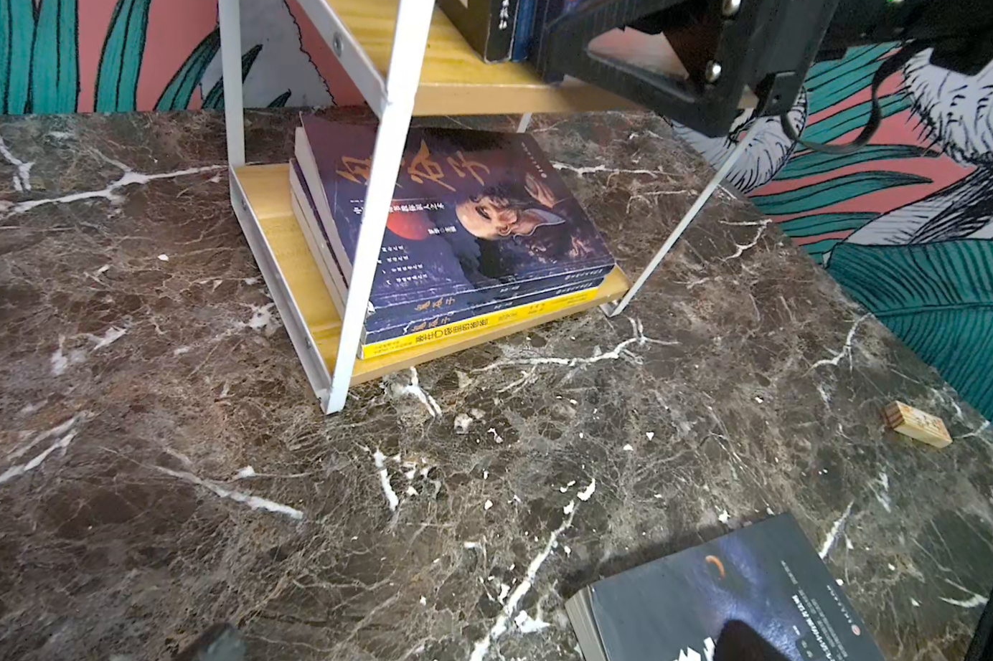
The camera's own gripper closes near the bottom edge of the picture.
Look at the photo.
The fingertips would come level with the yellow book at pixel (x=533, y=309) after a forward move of 29.5 centimetres.
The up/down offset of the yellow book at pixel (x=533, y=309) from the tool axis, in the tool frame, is 4.1 centimetres down.
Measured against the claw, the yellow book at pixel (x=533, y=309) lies right.
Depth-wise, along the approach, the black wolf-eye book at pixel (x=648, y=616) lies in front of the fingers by 13.6 centimetres.
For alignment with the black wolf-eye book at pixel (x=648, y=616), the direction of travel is right.
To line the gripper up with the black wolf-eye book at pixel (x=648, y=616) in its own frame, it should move 10.8 centimetres to the right and 16.7 centimetres down.
